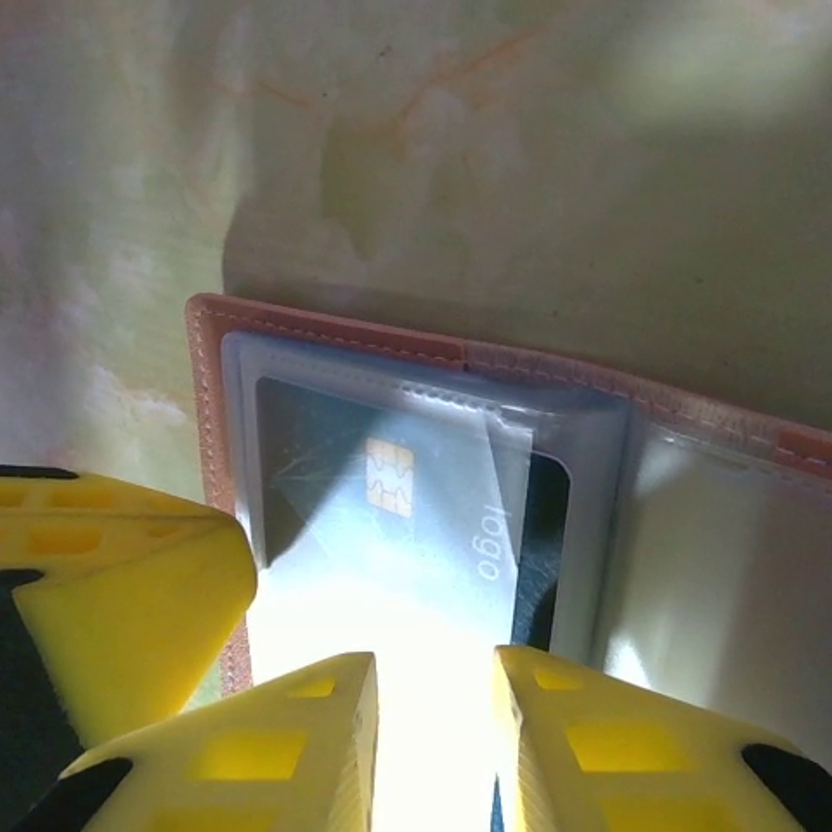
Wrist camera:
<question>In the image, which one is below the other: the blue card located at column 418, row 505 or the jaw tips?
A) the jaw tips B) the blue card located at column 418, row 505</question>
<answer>A</answer>
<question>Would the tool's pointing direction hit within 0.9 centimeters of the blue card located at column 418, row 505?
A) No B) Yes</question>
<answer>A</answer>
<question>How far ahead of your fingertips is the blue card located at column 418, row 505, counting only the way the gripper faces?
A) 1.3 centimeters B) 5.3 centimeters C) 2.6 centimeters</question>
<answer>A</answer>
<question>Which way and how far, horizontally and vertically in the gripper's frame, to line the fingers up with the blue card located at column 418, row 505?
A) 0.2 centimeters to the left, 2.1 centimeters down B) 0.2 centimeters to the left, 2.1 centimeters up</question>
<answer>B</answer>
